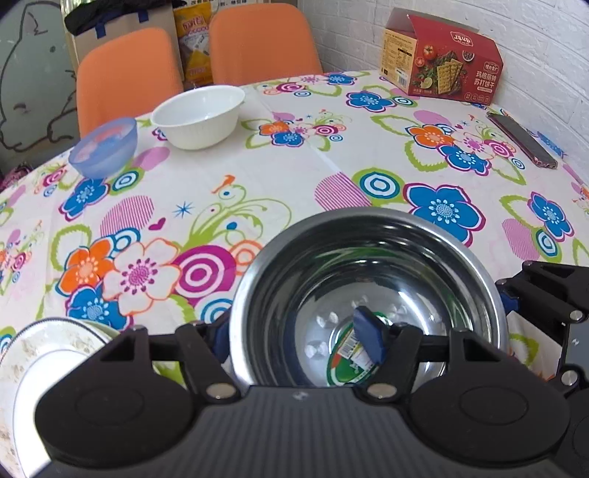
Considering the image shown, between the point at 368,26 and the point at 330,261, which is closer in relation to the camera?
the point at 330,261

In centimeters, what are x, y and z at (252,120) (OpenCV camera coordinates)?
(-6.8, -16.2, 32.9)

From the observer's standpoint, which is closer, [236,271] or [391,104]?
[236,271]

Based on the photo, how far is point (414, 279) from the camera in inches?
6.05

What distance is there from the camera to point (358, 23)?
698 mm

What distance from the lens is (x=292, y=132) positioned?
1.007ft

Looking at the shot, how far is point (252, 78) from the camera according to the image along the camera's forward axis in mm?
751

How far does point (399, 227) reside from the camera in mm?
145

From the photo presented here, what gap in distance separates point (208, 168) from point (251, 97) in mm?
192

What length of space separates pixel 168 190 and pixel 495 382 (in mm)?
281

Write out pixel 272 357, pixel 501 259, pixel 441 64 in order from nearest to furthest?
pixel 272 357 → pixel 501 259 → pixel 441 64

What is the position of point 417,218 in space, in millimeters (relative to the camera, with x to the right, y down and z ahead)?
(63, -15, 145)

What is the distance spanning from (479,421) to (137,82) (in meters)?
0.922

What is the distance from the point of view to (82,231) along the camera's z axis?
0.210m

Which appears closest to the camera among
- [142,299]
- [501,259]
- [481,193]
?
[142,299]

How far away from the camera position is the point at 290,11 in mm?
674

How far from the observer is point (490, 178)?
268 mm

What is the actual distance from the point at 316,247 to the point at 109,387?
11.2 centimetres

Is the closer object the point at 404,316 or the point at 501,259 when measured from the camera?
the point at 404,316

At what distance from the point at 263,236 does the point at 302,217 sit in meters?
0.036

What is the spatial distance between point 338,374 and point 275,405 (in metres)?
0.096

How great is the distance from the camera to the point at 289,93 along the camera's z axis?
389mm

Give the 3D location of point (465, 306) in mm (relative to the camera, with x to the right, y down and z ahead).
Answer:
(90, 35, 132)
